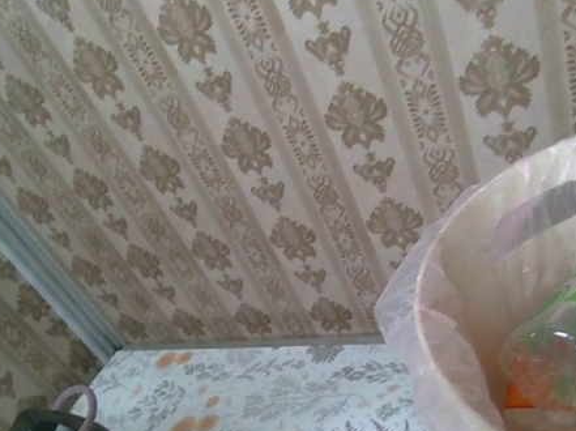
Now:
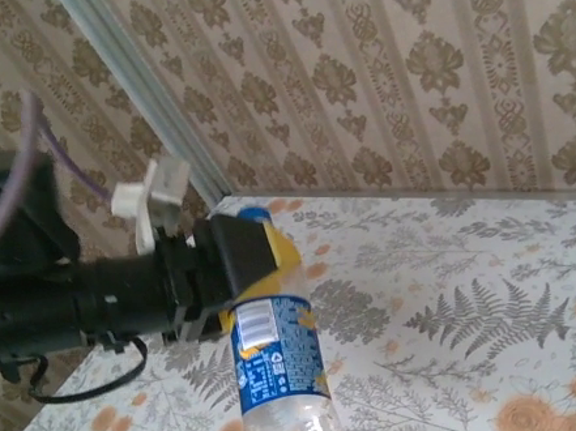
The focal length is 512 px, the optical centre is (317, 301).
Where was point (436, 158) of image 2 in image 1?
[307, 311]
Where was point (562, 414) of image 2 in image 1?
out of view
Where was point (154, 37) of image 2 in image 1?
[41, 216]
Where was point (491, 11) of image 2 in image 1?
[331, 203]
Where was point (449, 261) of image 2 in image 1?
[325, 406]
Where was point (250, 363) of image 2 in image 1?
moved
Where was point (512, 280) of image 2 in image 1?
[378, 419]
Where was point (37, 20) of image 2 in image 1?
out of view
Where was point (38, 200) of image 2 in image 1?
moved
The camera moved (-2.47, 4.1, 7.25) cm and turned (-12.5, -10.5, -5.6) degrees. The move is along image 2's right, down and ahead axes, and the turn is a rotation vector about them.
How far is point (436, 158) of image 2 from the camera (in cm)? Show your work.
Same point in image 1: (307, 311)
Lens distortion: small
Corrected for the turn = (307, 311) rotated by (12.5, 10.5, 5.6) degrees = (407, 201)
Shift in y = 201 - 158 = 43 px
Pixels from centre = 201 - 301 = -100 px
Depth = (focal length × move down - pixels from centre × move ahead) / shift = (512 × 4.1 - (-100) × 7.25) / 43 = (2099.2 - (-725)) / 43 = 2824.2 / 43 = 65.7 cm
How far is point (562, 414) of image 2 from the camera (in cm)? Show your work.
Same point in image 1: out of view, so can't triangulate
Estimated depth ≈ 40.4 cm
